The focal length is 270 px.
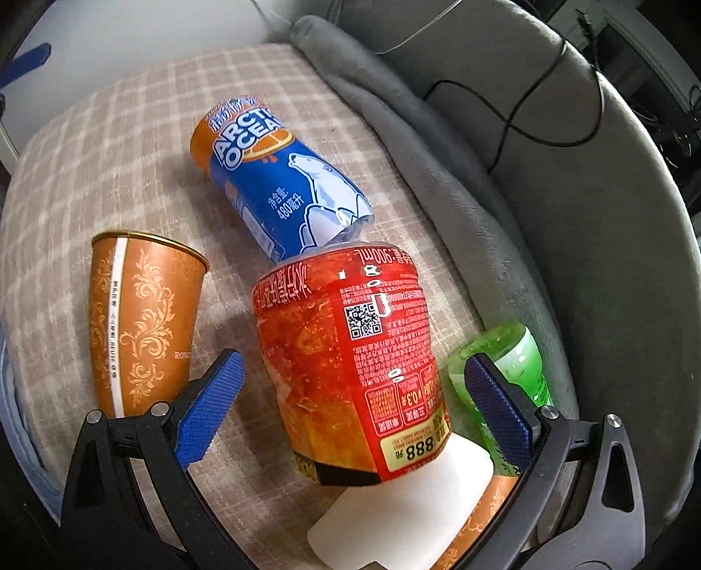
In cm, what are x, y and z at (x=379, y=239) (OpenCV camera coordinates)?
(2.1, -3.0, 21.0)

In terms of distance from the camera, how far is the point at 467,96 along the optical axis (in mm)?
191

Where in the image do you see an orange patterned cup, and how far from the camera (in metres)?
[140, 319], 0.087 metres

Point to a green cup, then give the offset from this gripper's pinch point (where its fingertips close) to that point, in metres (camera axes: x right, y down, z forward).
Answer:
(512, 368), offset (0.096, 0.018, 0.006)

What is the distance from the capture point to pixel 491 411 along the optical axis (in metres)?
0.08

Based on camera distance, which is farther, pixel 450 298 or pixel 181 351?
pixel 450 298

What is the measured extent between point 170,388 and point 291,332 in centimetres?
6.9

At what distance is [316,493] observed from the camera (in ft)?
0.44

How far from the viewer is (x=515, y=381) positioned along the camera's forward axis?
0.438 feet

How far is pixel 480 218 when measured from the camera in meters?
0.19

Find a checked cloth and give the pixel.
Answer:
[109, 140]

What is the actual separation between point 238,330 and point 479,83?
10.83 inches

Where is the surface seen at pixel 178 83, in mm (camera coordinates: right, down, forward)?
(-202, -225, 202)

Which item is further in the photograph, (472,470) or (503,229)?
(503,229)

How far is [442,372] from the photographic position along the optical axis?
7.42 inches

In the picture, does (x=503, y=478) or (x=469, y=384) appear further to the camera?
(x=503, y=478)

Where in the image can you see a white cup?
[403,513]

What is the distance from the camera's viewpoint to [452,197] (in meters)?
0.20

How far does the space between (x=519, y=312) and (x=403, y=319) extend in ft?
0.45

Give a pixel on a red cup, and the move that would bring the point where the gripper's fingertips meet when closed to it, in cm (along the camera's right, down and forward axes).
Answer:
(350, 364), offset (-0.2, -0.6, -3.7)

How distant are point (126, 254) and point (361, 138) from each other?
22.8 cm

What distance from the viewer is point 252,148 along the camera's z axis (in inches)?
5.21
